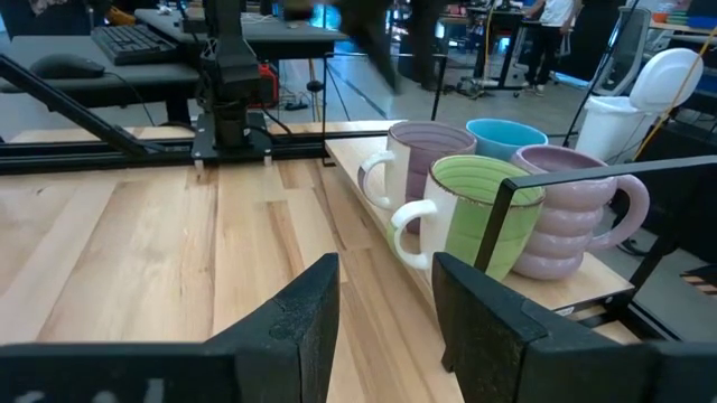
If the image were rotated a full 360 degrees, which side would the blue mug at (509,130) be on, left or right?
Right.
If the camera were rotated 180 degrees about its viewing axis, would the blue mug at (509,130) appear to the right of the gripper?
No.
